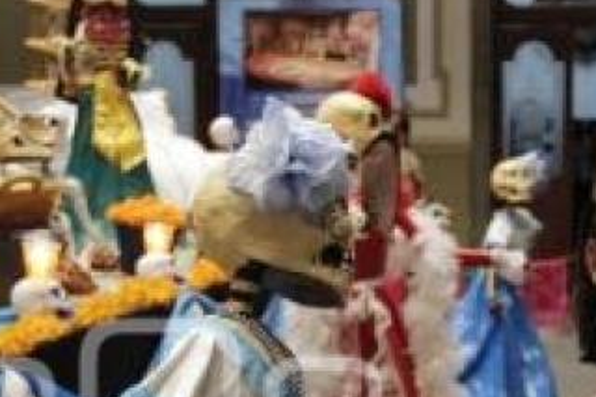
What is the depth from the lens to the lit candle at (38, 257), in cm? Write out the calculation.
Edges: (41, 229), (41, 279)
Real span across the view ≈ 11.9 cm
Span in pixels = 279 - 229 = 50 px
Focal length ≈ 1820 px
Distance from the camera = focal length · real span / span in pixels = 1820 · 11.9 / 50 = 433.2 cm
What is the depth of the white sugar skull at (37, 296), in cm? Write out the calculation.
Edges: (9, 300), (66, 292)
Real span across the view ≈ 12.9 cm
Span in pixels = √((66 - 9)² + (300 - 292)²) = 58 px
Distance from the camera = focal length · real span / span in pixels = 1820 · 12.9 / 58 = 404.8 cm
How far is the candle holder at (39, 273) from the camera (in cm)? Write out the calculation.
Edges: (39, 229), (39, 311)
Real span across the view ≈ 18.7 cm
Span in pixels = 311 - 229 = 82 px
Distance from the camera = focal length · real span / span in pixels = 1820 · 18.7 / 82 = 415.0 cm
